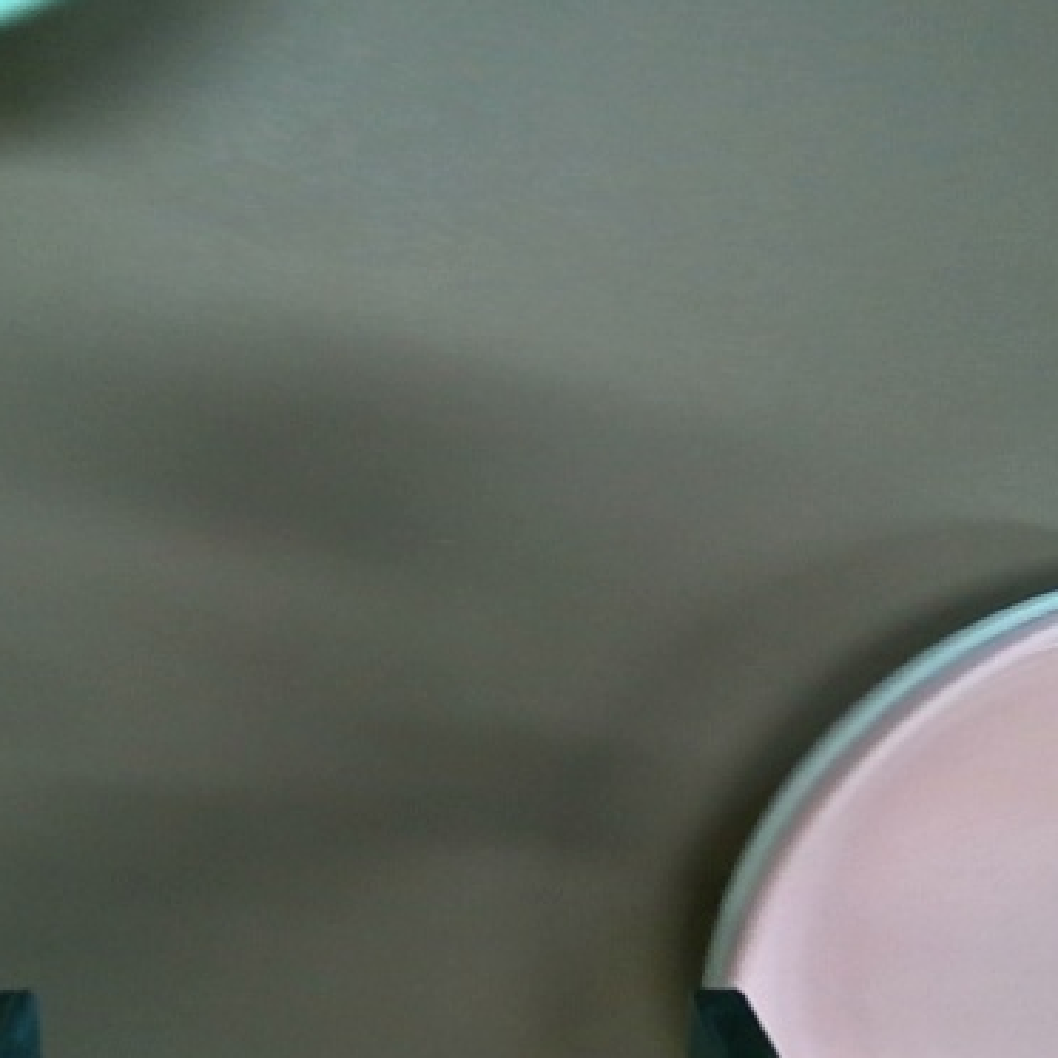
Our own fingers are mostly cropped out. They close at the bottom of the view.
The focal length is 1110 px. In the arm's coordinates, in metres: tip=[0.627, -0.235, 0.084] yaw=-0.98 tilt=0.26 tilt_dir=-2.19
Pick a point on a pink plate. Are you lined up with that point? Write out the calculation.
Pink plate: pixel (1030, 920)
Where the gripper would land: (352, 751)
Offset right in the image: about 0.164 m
Offset up in the image: about -0.052 m
Image right, in the arm's axes = (cos(yaw), sin(yaw)) = (cos(-0.98), sin(-0.98)) = (0.557, -0.830)
Image up, in the arm's axes = (-sin(yaw), cos(yaw)) = (0.830, 0.557)
Move = offset right * image right + offset up * image up = 0.164 * (0.557, -0.830) + (-0.052) * (0.830, 0.557) = (0.048, -0.165) m
Goal = tip + move = (0.627, -0.235) + (0.048, -0.165) = (0.675, -0.400) m
Length of the move = sqrt(0.048^2 + (-0.165)^2) = 0.172 m
Lined up (within 0.02 m)? 0.172 >= 0.02, so no
